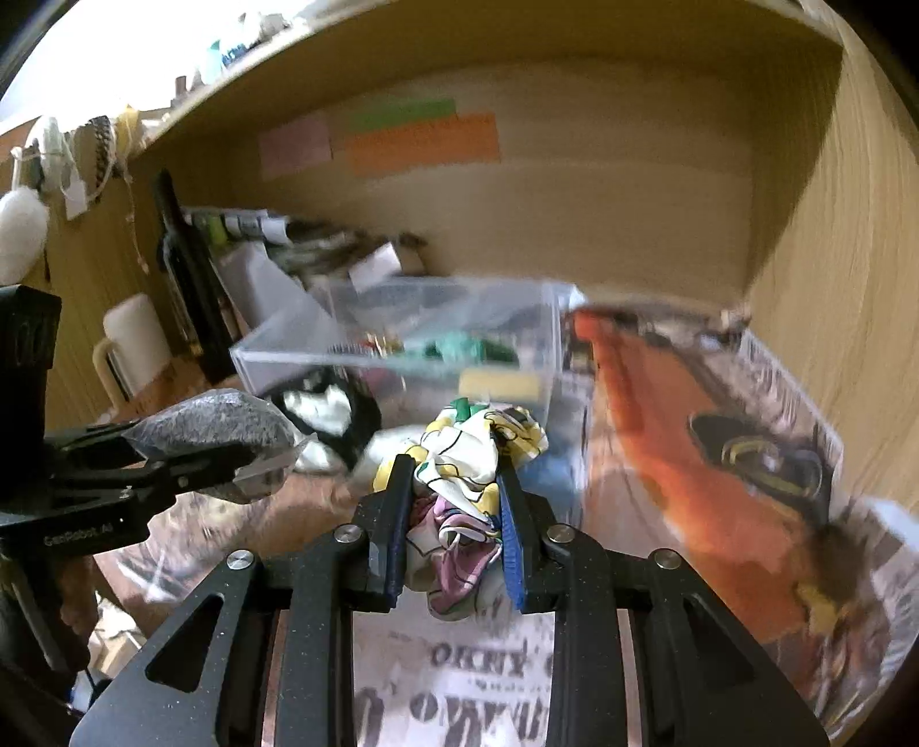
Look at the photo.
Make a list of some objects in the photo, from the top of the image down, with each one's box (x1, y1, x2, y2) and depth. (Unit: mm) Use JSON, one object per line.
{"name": "green sticky note", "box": [350, 99, 456, 134], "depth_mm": 357}
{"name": "pink sticky note", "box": [258, 113, 332, 180], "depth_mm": 405}
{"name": "orange sticky note", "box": [345, 114, 500, 177], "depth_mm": 351}
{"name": "dark glass bottle", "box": [154, 171, 240, 384], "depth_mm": 348}
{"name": "clear plastic box", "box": [232, 278, 577, 428], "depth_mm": 376}
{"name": "green cloth", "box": [406, 332, 519, 364], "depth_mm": 272}
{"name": "yellow sponge", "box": [458, 367, 543, 403], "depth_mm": 214}

